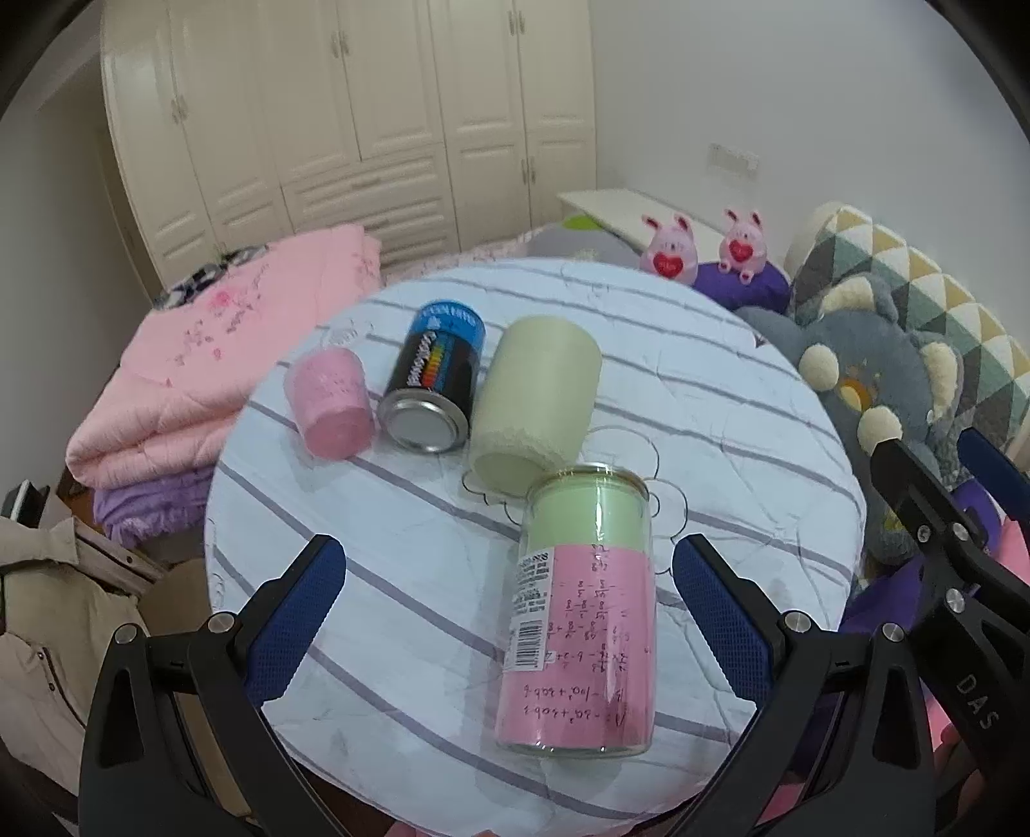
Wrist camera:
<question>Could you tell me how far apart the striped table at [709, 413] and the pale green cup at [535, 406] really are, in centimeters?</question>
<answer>Estimated: 15.7 cm.</answer>
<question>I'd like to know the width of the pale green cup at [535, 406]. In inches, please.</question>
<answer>It's about 2.8 in across.</answer>
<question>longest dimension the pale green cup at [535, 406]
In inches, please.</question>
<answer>4.9 in, roughly.</answer>
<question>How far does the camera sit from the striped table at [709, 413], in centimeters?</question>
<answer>Depth: 28.7 cm.</answer>
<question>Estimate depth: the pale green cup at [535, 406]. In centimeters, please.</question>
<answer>Maybe 22.6 cm.</answer>
